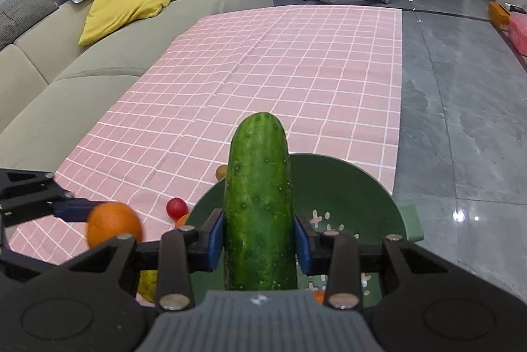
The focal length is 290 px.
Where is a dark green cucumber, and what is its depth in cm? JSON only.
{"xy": [260, 260], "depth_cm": 11.3}
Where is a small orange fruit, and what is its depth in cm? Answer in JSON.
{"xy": [109, 220], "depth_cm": 17.4}
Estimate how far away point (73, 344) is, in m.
0.04
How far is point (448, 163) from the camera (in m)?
0.80
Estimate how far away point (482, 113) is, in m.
0.89
